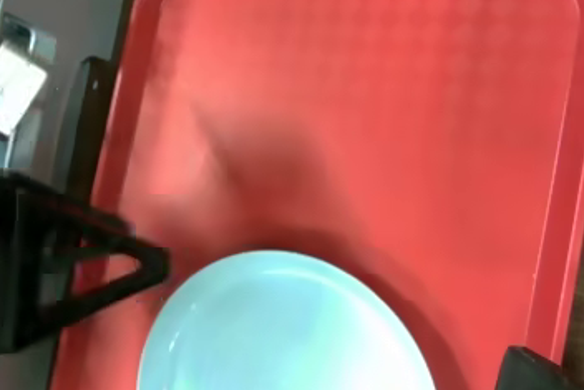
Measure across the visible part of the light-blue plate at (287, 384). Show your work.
Real size ≈ 17.1 cm
Edge pixels: (141, 361), (423, 361)
Apparent size = 423 - 141 = 282 px
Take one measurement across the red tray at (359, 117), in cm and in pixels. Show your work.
Real size ≈ 29.7 cm
Edge pixels: (100, 169), (580, 248)
Apparent size = √((580 - 100)² + (248 - 169)²) = 486 px
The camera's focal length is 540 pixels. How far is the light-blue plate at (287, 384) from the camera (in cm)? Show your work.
Distance = focal length · real size / apparent size = 540 · 17.1 / 282 = 32.7 cm
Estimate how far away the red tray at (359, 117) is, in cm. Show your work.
Distance = focal length · real size / apparent size = 540 · 29.7 / 486 = 33.0 cm
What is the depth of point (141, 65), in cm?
39.6
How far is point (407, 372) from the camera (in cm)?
28.7
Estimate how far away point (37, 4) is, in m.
0.352
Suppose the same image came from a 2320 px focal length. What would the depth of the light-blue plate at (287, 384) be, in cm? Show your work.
Distance = focal length · real size / apparent size = 2320 · 17.1 / 282 = 140.7 cm
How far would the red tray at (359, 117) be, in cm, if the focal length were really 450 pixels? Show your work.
Distance = focal length · real size / apparent size = 450 · 29.7 / 486 = 27.5 cm
